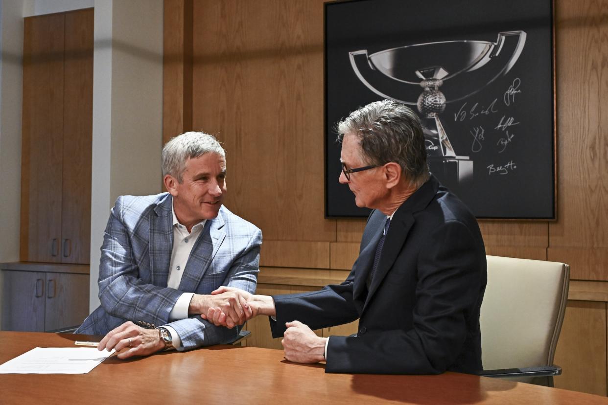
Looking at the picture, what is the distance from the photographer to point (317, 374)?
5.33 ft

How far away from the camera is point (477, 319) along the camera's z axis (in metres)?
1.79

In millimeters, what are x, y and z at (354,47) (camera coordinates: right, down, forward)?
(360, -1114, 4117)

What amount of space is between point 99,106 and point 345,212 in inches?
75.0

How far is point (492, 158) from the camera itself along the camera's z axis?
373cm

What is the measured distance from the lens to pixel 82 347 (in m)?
1.95

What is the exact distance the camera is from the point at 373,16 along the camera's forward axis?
406 centimetres

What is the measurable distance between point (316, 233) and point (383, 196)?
2.38 m

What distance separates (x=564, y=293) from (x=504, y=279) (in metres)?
0.22

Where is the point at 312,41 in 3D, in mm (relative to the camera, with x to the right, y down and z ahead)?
(60, -1201, 4277)

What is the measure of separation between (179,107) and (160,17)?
730 mm

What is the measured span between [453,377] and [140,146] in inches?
132

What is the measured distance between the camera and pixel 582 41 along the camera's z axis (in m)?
3.57

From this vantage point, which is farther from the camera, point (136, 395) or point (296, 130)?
point (296, 130)

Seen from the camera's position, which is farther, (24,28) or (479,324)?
(24,28)

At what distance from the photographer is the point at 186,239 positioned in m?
2.43

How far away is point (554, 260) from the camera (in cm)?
360

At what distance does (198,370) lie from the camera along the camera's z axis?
65.7 inches

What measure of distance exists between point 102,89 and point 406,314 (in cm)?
311

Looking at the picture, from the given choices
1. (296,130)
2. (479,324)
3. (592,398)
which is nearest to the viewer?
(592,398)

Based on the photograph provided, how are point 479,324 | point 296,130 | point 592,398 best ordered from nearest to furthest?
1. point 592,398
2. point 479,324
3. point 296,130

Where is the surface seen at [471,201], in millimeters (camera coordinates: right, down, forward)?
(1103, -8, 3779)
